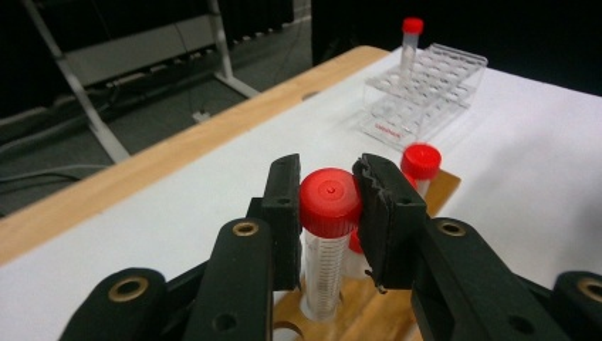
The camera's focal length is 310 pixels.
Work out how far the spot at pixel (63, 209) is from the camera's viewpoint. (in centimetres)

35.6 centimetres

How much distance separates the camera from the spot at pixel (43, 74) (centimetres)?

164.2 centimetres

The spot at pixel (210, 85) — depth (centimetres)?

184.4 centimetres

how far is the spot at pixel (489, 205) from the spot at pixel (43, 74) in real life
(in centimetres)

213.4 centimetres

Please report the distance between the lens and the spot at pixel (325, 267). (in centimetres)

10.8 centimetres

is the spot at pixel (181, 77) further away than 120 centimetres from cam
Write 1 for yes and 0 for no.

1

